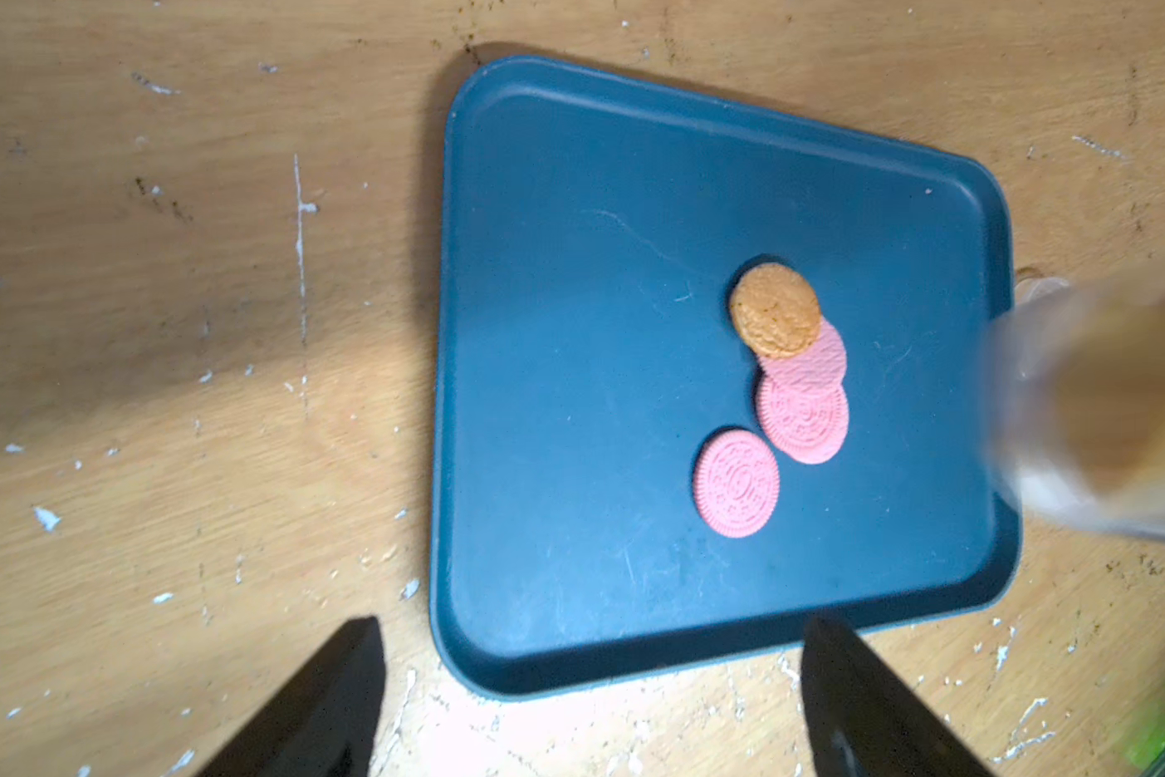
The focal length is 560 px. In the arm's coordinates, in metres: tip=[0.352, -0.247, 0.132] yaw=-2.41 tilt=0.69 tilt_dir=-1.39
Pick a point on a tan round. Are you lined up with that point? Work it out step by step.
Tan round: at (775, 307)
Spot straight below the gripper: (456, 516)
Offset right in the picture ~ 0.137 m
Offset up in the picture ~ 0.076 m
Picture right, in the arm's axes = (cos(yaw), sin(yaw)) = (cos(-2.41), sin(-2.41)) = (-0.744, -0.668)
Picture up, in the arm's axes = (-sin(yaw), cos(yaw)) = (0.668, -0.744)
Move = offset right * picture right + offset up * picture up = 0.137 * (-0.744, -0.668) + 0.076 * (0.668, -0.744) = (-0.051, -0.148) m
Goal = tip + move = (0.352, -0.247) + (-0.051, -0.148) = (0.301, -0.395) m
Distance to move = sqrt((-0.051)**2 + (-0.148)**2) = 0.157 m
Lined up (within 0.02 m)? 0.157 >= 0.02, so no
